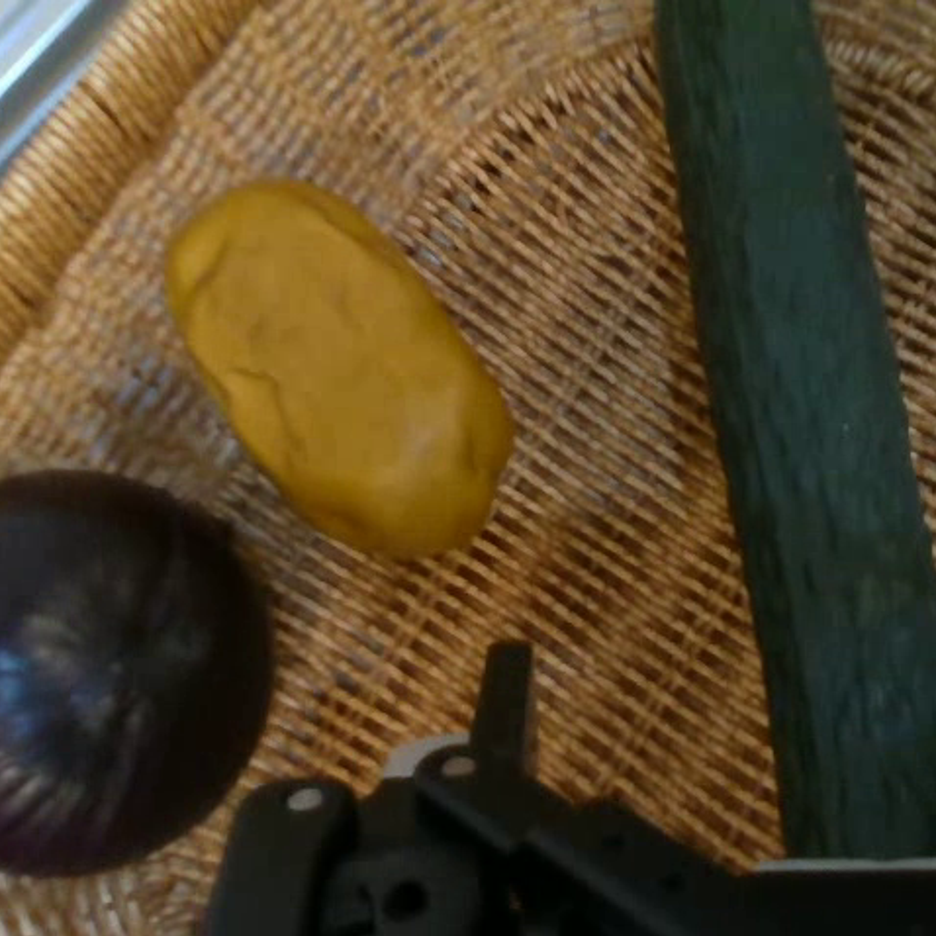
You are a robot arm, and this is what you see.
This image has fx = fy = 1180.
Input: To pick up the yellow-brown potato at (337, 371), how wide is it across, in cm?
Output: About 5.0 cm
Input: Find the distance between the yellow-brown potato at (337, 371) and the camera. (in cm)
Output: About 23.8 cm
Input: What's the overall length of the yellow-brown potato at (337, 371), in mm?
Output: About 90 mm
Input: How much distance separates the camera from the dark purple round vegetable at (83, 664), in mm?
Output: About 220 mm
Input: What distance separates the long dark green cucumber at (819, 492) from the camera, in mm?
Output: About 218 mm
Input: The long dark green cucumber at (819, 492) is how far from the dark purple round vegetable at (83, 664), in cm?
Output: About 13.9 cm
